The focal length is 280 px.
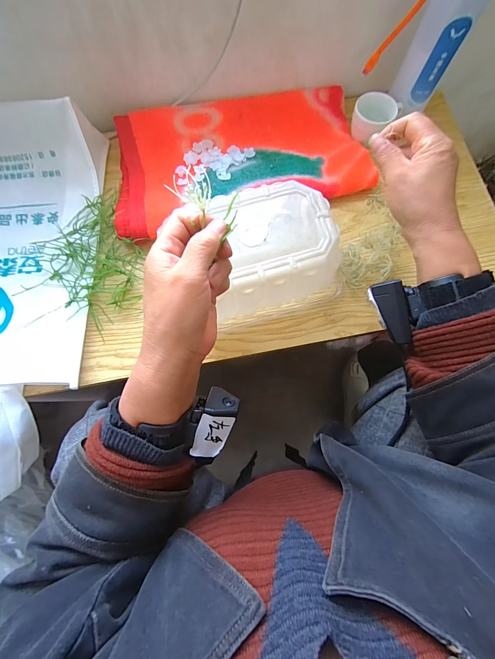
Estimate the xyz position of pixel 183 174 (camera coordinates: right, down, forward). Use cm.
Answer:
(-9.6, -23.3, 42.0)

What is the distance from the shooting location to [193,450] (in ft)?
0.828

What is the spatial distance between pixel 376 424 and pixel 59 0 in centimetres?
63.2

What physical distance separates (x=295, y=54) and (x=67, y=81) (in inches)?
12.77

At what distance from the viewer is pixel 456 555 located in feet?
0.540

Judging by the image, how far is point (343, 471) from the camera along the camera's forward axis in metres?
0.262

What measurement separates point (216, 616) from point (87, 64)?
0.600 meters

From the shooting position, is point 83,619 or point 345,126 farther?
point 345,126

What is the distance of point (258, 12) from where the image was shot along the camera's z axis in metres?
0.355

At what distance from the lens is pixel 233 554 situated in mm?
205

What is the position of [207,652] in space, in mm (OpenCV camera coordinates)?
(-21, 174, 151)

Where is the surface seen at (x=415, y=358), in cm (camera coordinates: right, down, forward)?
(17.8, 3.1, 29.8)

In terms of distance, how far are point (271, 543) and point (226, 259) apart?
0.737 ft

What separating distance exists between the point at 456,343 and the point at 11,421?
496mm

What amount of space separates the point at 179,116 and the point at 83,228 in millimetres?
225

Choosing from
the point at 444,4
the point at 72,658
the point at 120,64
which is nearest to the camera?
the point at 72,658

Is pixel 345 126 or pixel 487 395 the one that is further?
pixel 345 126

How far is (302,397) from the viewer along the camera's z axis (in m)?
0.746

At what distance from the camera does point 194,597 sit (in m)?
0.176

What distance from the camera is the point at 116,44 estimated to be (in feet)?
1.190

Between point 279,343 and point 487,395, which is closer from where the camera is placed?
point 487,395

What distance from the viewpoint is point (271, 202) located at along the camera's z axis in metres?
0.319

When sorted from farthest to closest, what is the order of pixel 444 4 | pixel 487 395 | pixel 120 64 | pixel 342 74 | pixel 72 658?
1. pixel 342 74
2. pixel 120 64
3. pixel 444 4
4. pixel 487 395
5. pixel 72 658
